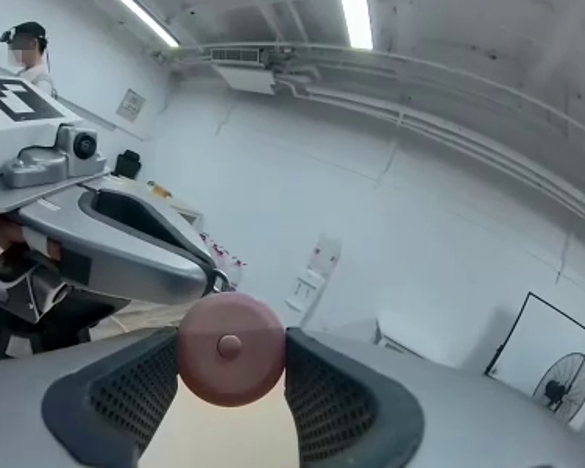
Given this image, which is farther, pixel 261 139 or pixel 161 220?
pixel 261 139

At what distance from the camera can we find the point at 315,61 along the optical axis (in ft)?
8.252

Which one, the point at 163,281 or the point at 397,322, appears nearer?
the point at 163,281

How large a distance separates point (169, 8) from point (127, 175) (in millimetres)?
3085

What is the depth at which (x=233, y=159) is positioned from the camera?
331.5 centimetres

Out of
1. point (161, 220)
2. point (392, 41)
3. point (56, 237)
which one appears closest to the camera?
point (56, 237)

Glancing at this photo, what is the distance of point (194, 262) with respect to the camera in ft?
0.386

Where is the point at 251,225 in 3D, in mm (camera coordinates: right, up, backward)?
(-534, 111, -3100)

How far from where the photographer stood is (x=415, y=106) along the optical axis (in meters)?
2.544

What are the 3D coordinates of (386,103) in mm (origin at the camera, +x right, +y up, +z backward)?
(1001, 1284, -2199)

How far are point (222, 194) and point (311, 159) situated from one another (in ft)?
4.474

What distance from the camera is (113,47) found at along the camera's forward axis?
2441mm

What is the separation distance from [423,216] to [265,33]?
9.994 feet

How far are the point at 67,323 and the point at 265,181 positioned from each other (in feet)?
9.304

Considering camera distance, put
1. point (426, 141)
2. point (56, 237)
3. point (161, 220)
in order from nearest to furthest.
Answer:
point (56, 237) < point (161, 220) < point (426, 141)

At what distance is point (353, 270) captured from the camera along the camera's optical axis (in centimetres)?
270.7

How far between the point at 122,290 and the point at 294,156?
3141 mm

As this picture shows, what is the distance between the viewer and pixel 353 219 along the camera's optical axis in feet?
9.092

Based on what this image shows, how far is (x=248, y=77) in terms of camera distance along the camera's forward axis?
272.8 cm

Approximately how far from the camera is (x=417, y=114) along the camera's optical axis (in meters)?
2.109

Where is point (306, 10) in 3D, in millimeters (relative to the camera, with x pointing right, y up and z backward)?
(309, 2516, -2066)

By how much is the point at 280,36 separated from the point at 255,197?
6.940 ft
